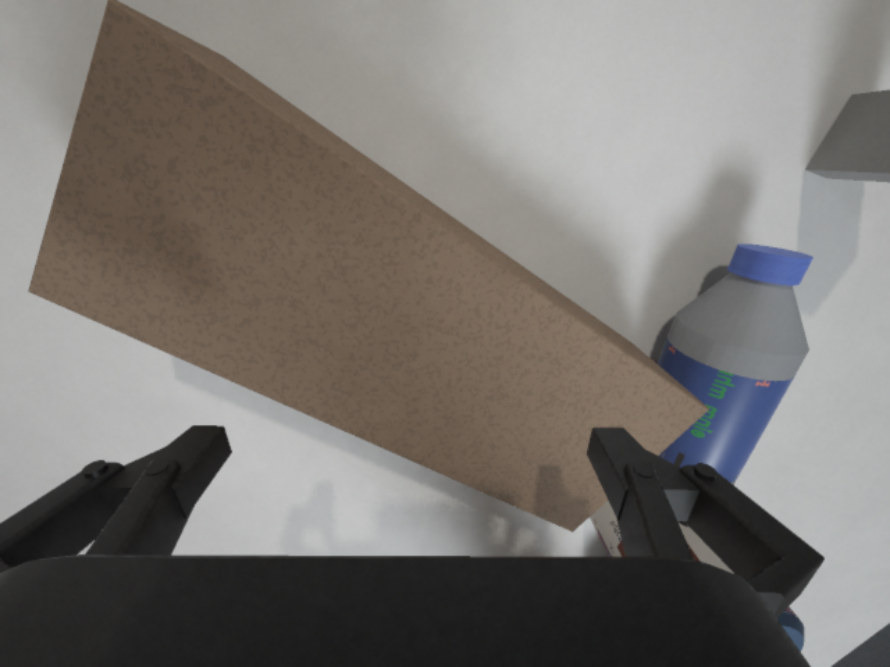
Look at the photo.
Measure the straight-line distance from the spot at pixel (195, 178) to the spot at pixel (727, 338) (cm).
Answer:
~23.0 cm
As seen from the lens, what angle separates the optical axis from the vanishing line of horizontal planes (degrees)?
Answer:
~64°
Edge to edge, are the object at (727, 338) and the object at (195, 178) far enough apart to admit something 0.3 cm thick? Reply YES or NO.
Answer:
YES
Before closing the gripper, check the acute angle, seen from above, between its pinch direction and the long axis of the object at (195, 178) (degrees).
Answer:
~34°
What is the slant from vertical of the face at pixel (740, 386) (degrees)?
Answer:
~65°
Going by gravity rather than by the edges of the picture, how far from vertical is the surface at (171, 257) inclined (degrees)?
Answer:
~90°
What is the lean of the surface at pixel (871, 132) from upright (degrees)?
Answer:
~0°
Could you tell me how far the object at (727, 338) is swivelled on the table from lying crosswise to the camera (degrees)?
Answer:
~85°
